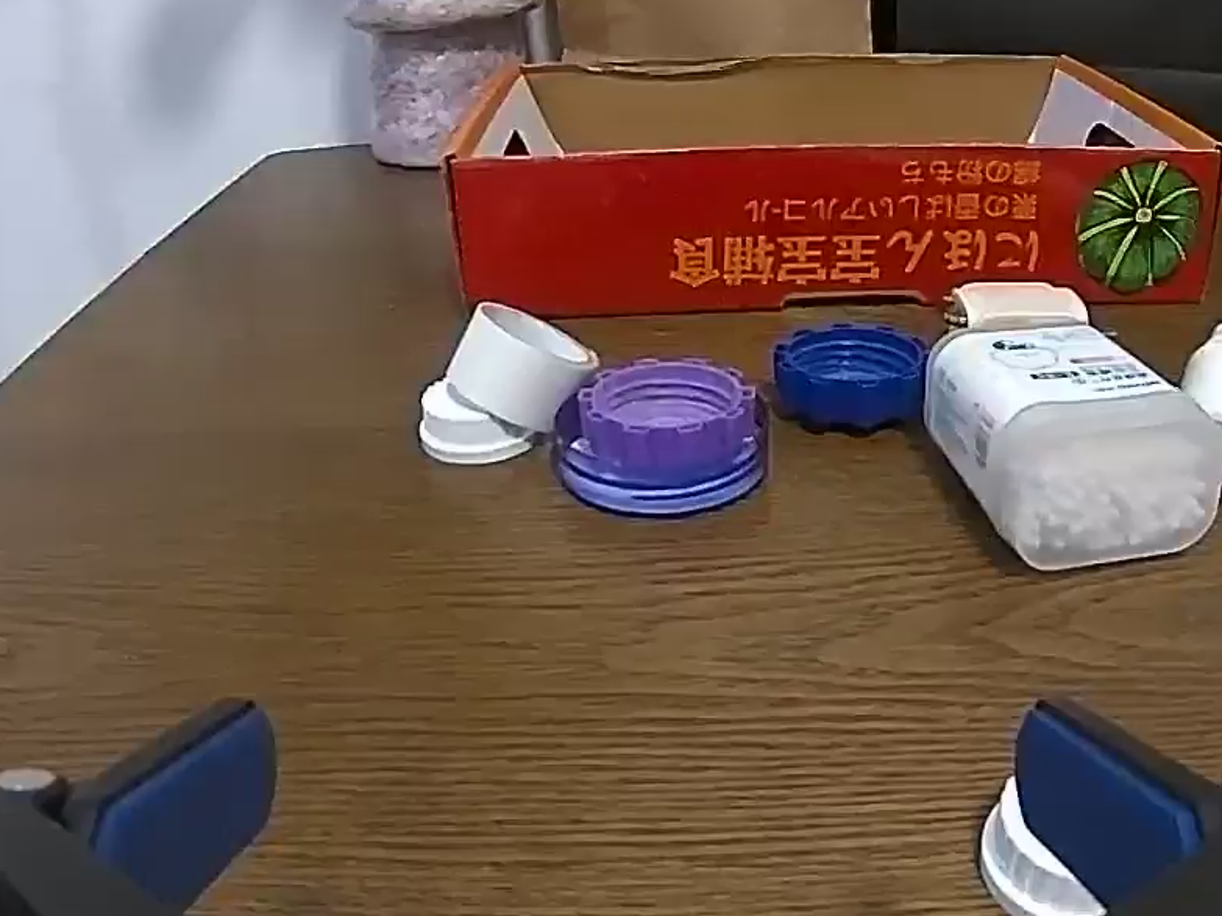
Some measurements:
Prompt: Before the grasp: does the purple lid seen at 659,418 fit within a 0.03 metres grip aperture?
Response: No.

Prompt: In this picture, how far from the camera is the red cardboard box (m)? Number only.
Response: 0.448

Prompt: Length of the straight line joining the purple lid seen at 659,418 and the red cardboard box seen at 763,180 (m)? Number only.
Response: 0.144

